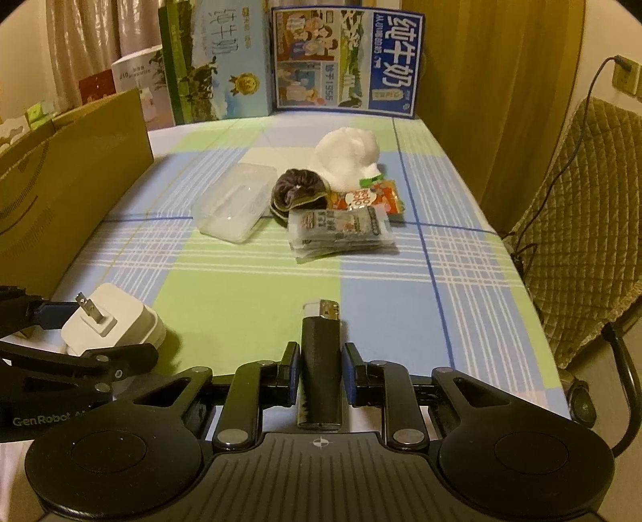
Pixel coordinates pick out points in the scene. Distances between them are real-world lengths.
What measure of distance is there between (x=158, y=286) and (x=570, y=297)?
76.0 centimetres

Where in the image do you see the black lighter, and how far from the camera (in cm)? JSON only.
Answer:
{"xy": [321, 361], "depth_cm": 13.9}

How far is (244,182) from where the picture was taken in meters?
0.332

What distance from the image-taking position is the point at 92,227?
10.93 inches

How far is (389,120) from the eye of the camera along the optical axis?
508mm

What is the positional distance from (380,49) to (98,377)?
603 millimetres

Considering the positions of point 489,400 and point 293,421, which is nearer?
point 489,400

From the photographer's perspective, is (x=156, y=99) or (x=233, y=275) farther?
(x=156, y=99)

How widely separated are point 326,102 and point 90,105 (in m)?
0.436

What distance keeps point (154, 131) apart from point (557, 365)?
3.363ft

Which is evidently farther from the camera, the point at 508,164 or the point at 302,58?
the point at 508,164

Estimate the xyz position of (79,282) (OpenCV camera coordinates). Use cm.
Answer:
(-24.2, 0.5, 22.8)

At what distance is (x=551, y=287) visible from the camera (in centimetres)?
57.4

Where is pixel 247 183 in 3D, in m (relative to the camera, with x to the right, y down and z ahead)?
(-0.085, -0.109, 0.330)

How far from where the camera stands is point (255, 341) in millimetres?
194

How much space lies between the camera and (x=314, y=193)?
26.6cm

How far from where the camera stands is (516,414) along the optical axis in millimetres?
57

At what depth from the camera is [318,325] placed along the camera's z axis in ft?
0.503
